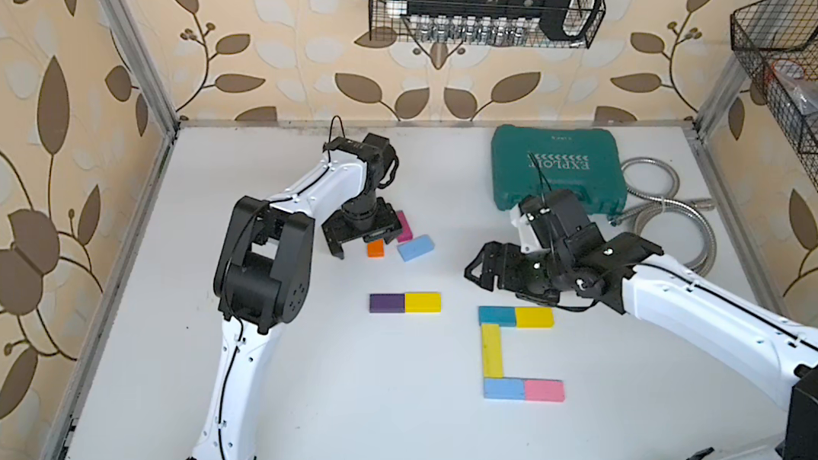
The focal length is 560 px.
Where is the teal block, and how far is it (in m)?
(486, 316), 0.931 m
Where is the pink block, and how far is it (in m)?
(537, 390), 0.852 m
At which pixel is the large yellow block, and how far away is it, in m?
(425, 301), 0.949 m
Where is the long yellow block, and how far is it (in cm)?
(493, 333), 91.9 cm
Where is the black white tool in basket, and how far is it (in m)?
(567, 2), 0.853 m
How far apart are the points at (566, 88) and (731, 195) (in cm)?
40.5
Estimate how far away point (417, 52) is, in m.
1.13
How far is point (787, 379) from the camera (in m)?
0.45
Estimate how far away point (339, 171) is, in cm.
74.0
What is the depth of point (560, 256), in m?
0.65
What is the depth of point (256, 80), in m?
1.18
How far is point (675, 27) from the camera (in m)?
1.08
